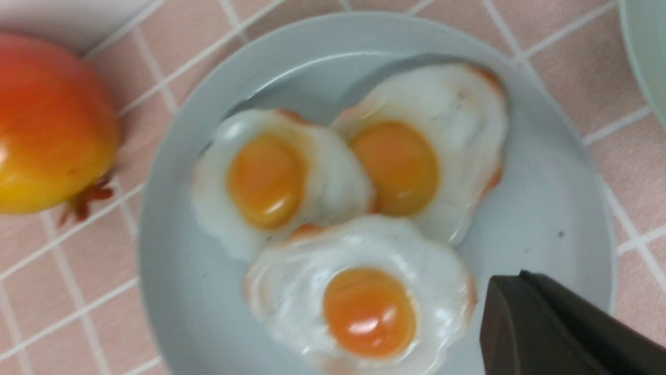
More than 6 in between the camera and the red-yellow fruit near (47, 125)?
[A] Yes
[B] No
[A] Yes
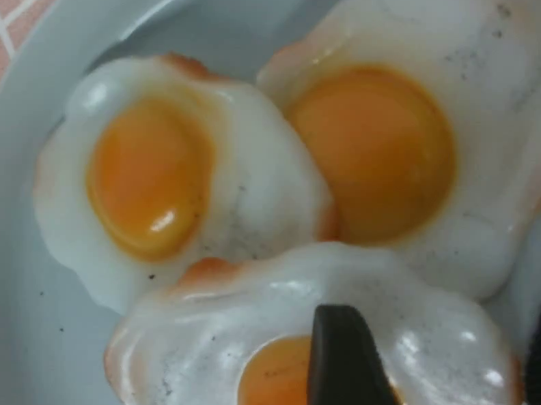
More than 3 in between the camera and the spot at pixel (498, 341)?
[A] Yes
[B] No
[A] Yes
